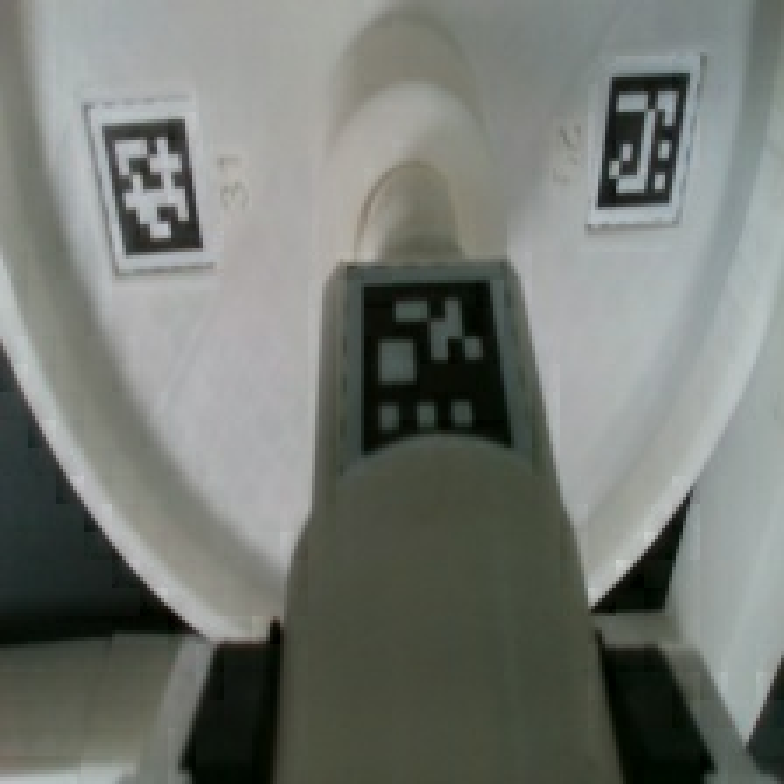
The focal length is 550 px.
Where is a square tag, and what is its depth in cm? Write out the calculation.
Position in the image: (645, 117)
Edge pixels: (600, 137), (690, 146)
Size in pixels = √((690 - 600)² + (146 - 137)²) = 90 px
True size ≈ 2.5 cm
Distance = focal length × true size / size in pixels = 550 × 2.5 / 90 = 15.3 cm
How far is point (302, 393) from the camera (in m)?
0.17
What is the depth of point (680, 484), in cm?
17.4
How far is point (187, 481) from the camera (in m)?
0.17
